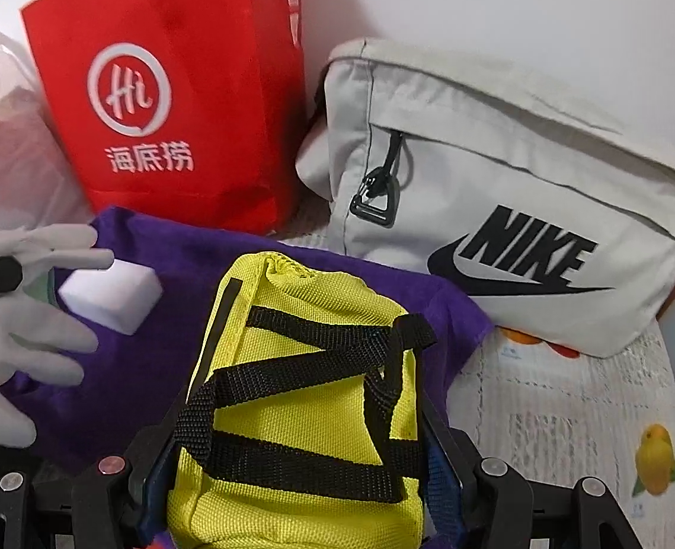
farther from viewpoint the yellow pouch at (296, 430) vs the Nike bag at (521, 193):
the Nike bag
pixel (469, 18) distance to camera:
26.4 centimetres
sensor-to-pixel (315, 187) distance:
29.3 centimetres
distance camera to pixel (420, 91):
21.0 centimetres
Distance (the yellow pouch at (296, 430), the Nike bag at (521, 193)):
19.9 centimetres
